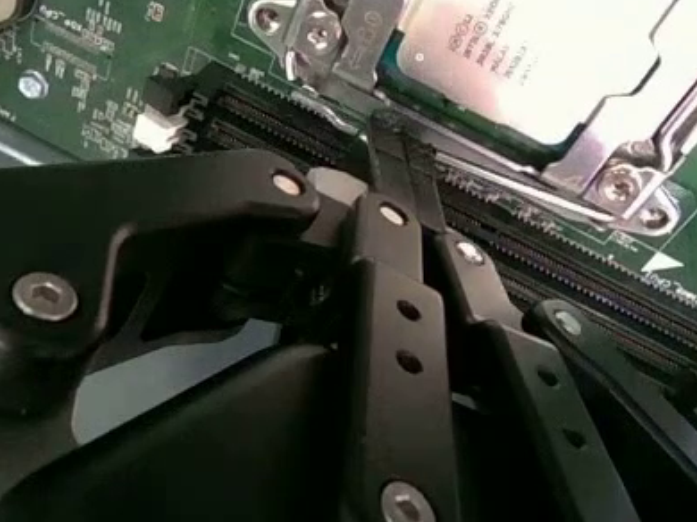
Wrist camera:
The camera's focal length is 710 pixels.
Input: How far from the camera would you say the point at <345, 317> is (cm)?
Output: Around 9.2 centimeters.
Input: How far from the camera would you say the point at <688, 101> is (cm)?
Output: Around 13.1 centimeters.
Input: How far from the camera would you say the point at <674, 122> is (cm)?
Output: Around 13.5 centimeters.
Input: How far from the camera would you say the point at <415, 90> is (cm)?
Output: Around 14.7 centimeters.
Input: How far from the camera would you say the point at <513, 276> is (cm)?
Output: Around 17.0 centimeters.
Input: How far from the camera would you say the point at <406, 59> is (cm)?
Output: Around 13.9 centimeters.
